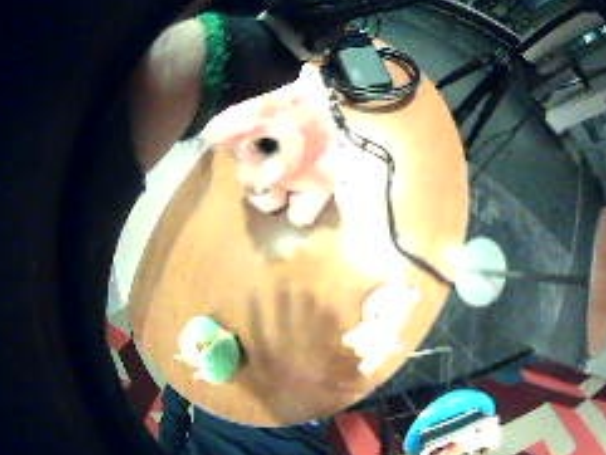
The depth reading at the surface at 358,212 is 26 centimetres.
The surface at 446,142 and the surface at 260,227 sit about 30 centimetres from each other.
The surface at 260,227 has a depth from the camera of 28 centimetres.
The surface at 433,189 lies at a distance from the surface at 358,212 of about 11 centimetres.
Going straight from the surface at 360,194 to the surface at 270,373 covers 28 centimetres.
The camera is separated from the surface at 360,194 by 26 centimetres.
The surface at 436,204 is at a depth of 24 centimetres.
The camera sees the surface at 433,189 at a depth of 24 centimetres.
